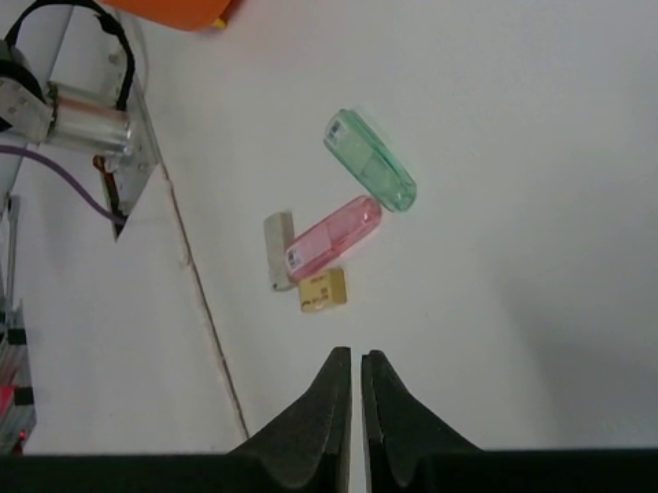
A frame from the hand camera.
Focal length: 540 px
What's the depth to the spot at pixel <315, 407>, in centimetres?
10.1 centimetres.
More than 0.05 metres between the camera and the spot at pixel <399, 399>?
Yep.
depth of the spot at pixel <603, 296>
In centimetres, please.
21.9 centimetres.
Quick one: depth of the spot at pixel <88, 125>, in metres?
0.584 metres.
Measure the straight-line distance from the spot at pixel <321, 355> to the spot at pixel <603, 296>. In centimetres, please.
18.7 centimetres.
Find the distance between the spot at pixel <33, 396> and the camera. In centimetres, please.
85.2 centimetres.
